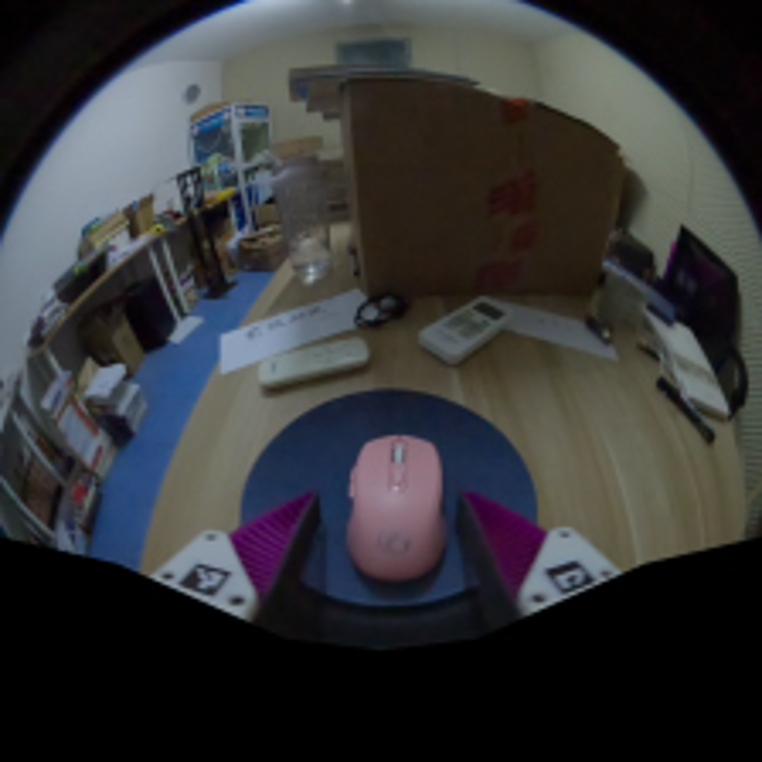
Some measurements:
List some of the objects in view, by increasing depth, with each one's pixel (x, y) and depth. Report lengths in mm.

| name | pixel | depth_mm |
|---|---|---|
| pink computer mouse | [396, 525] | 152 |
| dark blue round mousepad | [318, 450] | 241 |
| cardboard box | [454, 188] | 298 |
| white remote control | [345, 355] | 311 |
| white remote control | [457, 335] | 318 |
| white paper sheet | [552, 328] | 354 |
| clear plastic bottle | [297, 185] | 358 |
| white paper sheet | [246, 345] | 362 |
| cardboard box | [263, 250] | 2275 |
| cardboard box | [267, 216] | 2606 |

